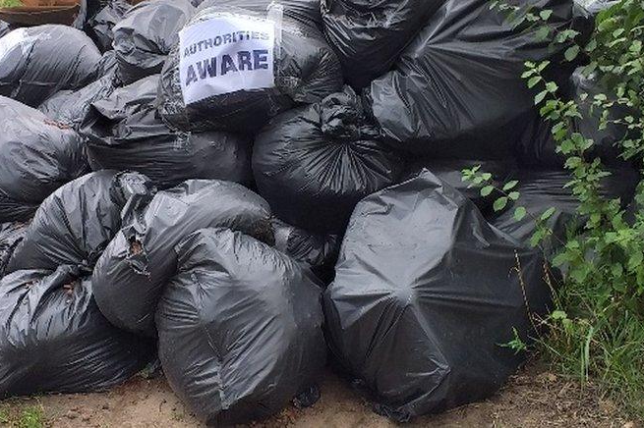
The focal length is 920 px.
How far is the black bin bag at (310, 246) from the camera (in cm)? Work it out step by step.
Edge pixels: (274, 240), (337, 258)
True size ≈ 23.5 cm
Size in the image = √((337 − 274)² + (258 − 240)²) = 66 px
Depth = focal length × true size ÷ size in the image = 920 × 23.5 ÷ 66 = 327.6 cm
